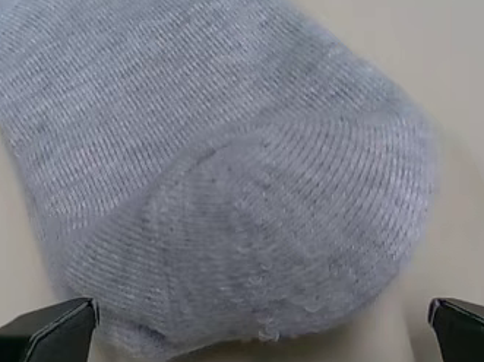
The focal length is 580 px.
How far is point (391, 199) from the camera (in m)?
0.092
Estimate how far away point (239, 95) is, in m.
0.141
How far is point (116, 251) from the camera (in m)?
0.108
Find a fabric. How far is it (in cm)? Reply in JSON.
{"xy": [227, 175], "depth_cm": 9.4}
